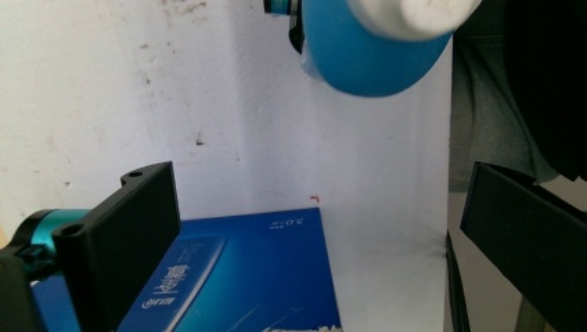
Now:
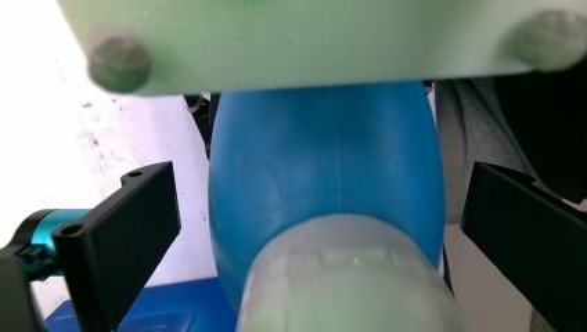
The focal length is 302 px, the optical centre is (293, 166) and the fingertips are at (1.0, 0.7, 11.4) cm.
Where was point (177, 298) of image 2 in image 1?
[211, 227]
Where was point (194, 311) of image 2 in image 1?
[227, 235]
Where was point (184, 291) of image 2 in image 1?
[219, 223]
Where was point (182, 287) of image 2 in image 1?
[212, 220]
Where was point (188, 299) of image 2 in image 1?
[223, 228]
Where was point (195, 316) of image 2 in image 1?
[228, 239]
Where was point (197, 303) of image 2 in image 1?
[232, 230]
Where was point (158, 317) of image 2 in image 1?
[194, 239]
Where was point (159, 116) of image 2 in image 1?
[207, 61]
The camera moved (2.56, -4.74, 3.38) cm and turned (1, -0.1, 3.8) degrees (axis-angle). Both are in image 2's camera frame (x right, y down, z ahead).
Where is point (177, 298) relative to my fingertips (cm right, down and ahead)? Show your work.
In image 1: (211, 227)
Lens distortion: small
With the camera's turn undone = (211, 227) rotated by (-1, 0.1, -3.8) degrees = (216, 238)
Disparity in y = 238 − 298 = -60 px
Pixels from centre = 238 − 166 = 72 px
Depth = (focal length × move down − pixels from centre × move ahead) ÷ disparity = (302 × (-4.74) − 72 × 3.38) ÷ (-60) = (-1431.48 − 243.36) ÷ (-60) = -1674.84 ÷ (-60) = 27.9 cm
Right of the camera ≈ -10.8 cm
Down from the camera ≈ 12.3 cm
Offset = (right, down, depth) − fingertips = (-10.8, 12.3, 27.9) − (1.0, 0.7, 11.4) = (-11.8, 11.6, 16.5) cm
Is that point where the fingertips would close? no
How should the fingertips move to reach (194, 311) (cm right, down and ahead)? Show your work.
In image 1: (227, 235)
Lens distortion: small
With the camera's turn undone = (227, 235) rotated by (-1, 0.1, -3.8) degrees = (232, 245)
Disparity in y = 245 − 311 = -66 px
Pixels from centre = 245 − 166 = 79 px
Depth = (focal length × move down − pixels from centre × move ahead) ÷ disparity = (302 × (-4.74) − 79 × 3.38) ÷ (-66) = (-1431.48 − 267.02) ÷ (-66) = -1698.5 ÷ (-66) = 25.7 cm
Right of the camera ≈ -8.6 cm
Down from the camera ≈ 12.6 cm
Offset = (right, down, depth) − fingertips = (-8.6, 12.6, 25.7) − (1.0, 0.7, 11.4) = (-9.6, 11.9, 14.3) cm
Is that point where the fingertips would close? no
